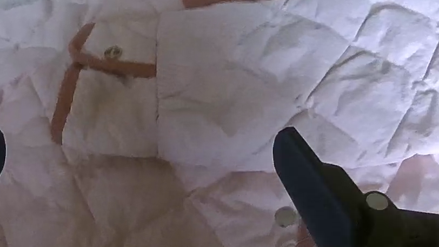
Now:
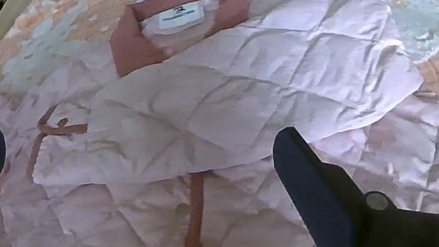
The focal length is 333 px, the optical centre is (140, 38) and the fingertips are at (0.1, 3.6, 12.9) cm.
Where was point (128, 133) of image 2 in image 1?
[227, 94]
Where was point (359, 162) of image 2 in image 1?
out of view
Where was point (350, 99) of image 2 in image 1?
out of view
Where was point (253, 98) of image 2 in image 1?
[390, 84]
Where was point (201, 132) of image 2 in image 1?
[330, 115]
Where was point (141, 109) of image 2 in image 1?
[246, 63]
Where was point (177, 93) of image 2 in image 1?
[294, 53]
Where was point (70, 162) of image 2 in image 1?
[129, 122]
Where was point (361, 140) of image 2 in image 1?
out of view
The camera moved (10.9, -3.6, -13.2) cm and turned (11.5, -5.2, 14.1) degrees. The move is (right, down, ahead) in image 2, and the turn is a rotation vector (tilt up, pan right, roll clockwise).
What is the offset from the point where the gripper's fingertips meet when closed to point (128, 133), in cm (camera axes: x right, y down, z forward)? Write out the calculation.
Same point in image 1: (227, 94)
Lens distortion: small
With the camera's turn undone = (227, 94) rotated by (-11.5, 5.2, -14.1) degrees = (286, 139)
Parallax in x = 286 - 128 = 158 px
Pixels from centre = 286 - 140 = 146 px
Depth = (focal length * move right - pixels from centre * move ahead) / parallax = (333 * 10.9 - 146 * (-13.2)) / 158 = (3629.7 - (-1927.2)) / 158 = 5556.9 / 158 = 35.2 cm
Right of the camera ≈ -1.3 cm
Down from the camera ≈ 10.3 cm
Offset = (right, down, depth) - fingertips = (-1.3, 10.3, 35.2) - (0.1, 3.6, 12.9) = (-1.4, 6.7, 22.3) cm
Between the fingers? no
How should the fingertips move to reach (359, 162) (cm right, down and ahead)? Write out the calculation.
Same point in image 1: out of view, so can't triangulate
Depth by eye ≈ 22.4 cm
Right of the camera ≈ 18.7 cm
Down from the camera ≈ 10.6 cm
Offset = (right, down, depth) - fingertips = (18.7, 10.6, 22.4) - (0.1, 3.6, 12.9) = (18.6, 7.0, 9.5) cm
Between the fingers? no
